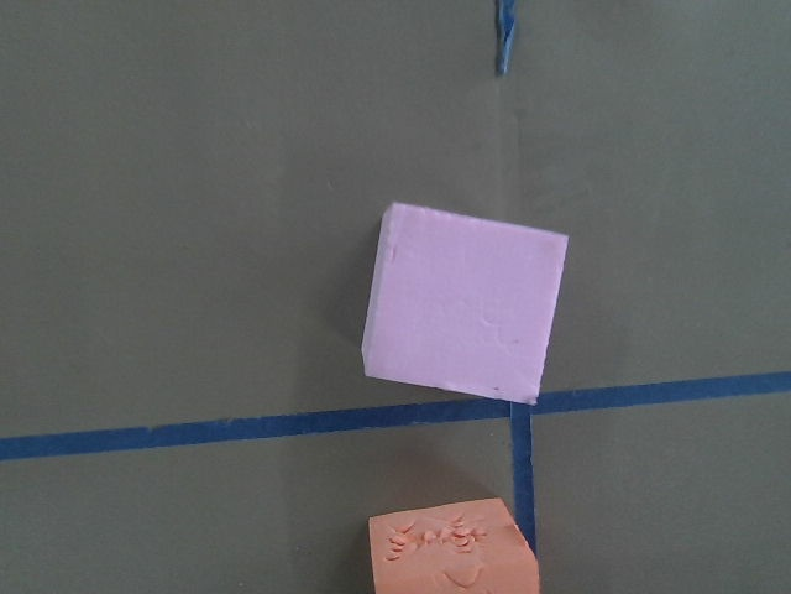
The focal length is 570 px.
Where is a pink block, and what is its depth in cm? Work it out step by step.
Location: (465, 302)
Opposite edges: (371, 287), (552, 319)
Size in pixels = sqrt((552 - 371)**2 + (319 - 287)**2) = 184 px
True size ~ 6.4 cm
Distance = focal length * true size / size in pixels = 570 * 6.4 / 184 = 19.8 cm
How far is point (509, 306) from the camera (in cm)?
19.7
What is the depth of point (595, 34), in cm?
25.1
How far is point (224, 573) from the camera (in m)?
0.255
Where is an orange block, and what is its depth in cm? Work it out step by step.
Location: (450, 550)
Opposite edges: (370, 546), (529, 546)
Size in pixels = 529 - 370 = 159 px
True size ~ 6.2 cm
Distance = focal length * true size / size in pixels = 570 * 6.2 / 159 = 22.2 cm
